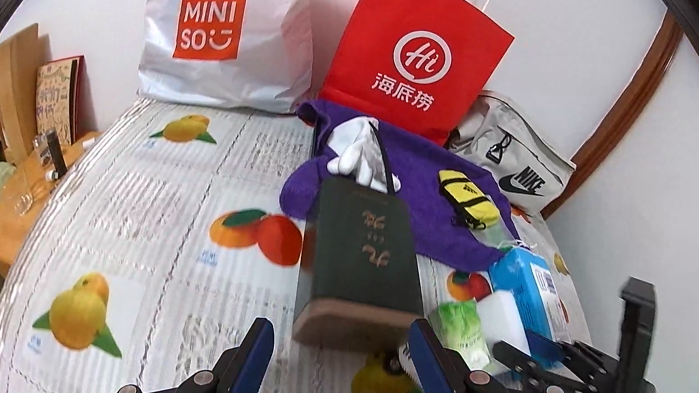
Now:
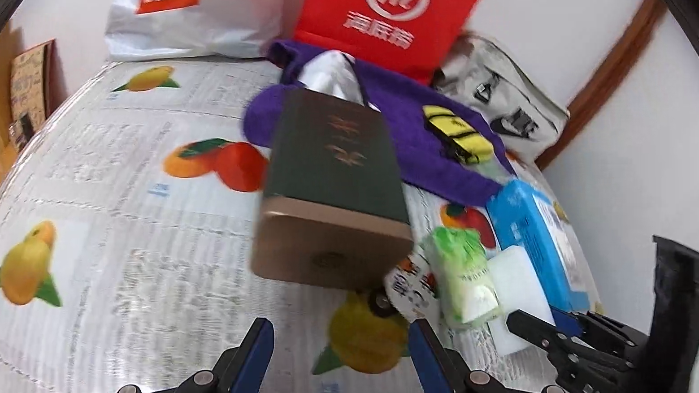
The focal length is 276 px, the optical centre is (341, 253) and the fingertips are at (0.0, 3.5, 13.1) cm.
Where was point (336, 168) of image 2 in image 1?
[367, 269]
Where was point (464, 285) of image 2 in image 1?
[461, 351]
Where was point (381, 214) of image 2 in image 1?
[401, 308]
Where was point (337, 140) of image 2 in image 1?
[367, 238]
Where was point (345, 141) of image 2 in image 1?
[374, 239]
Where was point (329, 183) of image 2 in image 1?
[363, 284]
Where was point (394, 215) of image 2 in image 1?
[411, 308]
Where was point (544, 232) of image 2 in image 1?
[536, 299]
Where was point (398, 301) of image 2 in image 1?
[407, 364]
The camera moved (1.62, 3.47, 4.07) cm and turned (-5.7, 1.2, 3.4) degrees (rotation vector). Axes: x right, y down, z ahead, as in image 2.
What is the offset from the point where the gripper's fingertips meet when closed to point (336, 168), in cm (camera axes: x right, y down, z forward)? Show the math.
Same point in image 1: (367, 269)
Lens distortion: small
Without the rotation = (367, 269) rotated by (5.7, -1.2, -3.4) degrees = (361, 240)
Parallax in y = 240 - 168 = 72 px
Pixels from centre = 240 - 253 = -13 px
Depth = (focal length · move down - pixels from centre · move ahead) / parallax = (276 · 3.47 - (-13) · 4.07) / 72 = (957.72 - (-52.91)) / 72 = 1010.63 / 72 = 14.0 cm
Right of the camera ≈ -0.3 cm
Down from the camera ≈ -4.5 cm
Offset = (right, down, depth) - fingertips = (-0.3, -4.5, 14.0) - (0.0, 3.5, 13.1) = (-0.3, -8.0, 0.9) cm
Between the fingers? no
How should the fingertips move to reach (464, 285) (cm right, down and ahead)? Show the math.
Same point in image 1: (461, 351)
Lens distortion: too large to triangulate
Depth ≈ 17.9 cm
Right of the camera ≈ 8.6 cm
Down from the camera ≈ 2.2 cm
Offset = (right, down, depth) - fingertips = (8.6, 2.2, 17.9) - (0.0, 3.5, 13.1) = (8.6, -1.3, 4.8) cm
Between the fingers? no
